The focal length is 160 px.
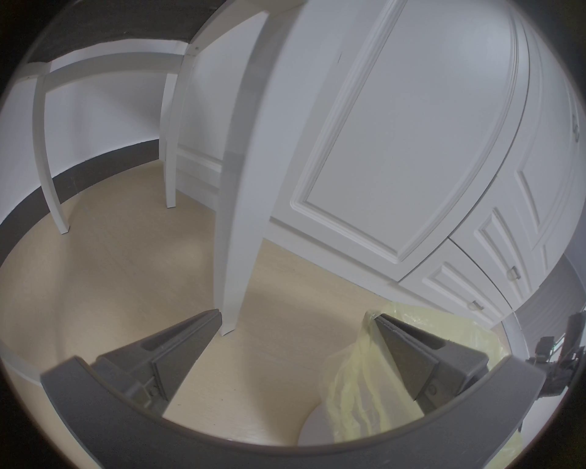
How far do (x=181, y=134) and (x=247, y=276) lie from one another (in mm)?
430

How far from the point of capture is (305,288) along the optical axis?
37.0 cm

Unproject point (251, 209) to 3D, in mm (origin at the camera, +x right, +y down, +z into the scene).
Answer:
(-22, -14, 82)

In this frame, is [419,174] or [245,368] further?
[419,174]

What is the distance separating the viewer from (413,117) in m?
0.188

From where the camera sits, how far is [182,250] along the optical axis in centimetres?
30.9

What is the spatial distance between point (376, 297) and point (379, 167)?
14.75 inches

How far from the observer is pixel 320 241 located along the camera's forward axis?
0.380 meters

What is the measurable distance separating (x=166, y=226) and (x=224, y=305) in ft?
1.061

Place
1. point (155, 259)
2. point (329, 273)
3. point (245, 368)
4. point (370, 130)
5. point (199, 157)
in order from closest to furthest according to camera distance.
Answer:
point (245, 368), point (370, 130), point (155, 259), point (199, 157), point (329, 273)

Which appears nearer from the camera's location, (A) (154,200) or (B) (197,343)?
(B) (197,343)

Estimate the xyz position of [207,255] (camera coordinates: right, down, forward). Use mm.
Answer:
(-191, 46, 330)

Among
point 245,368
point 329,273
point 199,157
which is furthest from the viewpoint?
point 329,273

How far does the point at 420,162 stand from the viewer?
8.83 inches

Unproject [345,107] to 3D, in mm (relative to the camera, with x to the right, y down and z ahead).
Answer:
(89, -216, 217)

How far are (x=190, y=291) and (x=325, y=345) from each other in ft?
0.933

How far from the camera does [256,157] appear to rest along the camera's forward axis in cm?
6.2

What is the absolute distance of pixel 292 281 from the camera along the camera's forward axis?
1.225ft

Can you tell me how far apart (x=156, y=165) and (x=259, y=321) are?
71.3cm

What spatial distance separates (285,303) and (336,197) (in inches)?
9.72

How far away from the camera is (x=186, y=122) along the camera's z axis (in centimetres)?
29.4

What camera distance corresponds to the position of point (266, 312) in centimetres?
29.1

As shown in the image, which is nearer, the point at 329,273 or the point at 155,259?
the point at 155,259
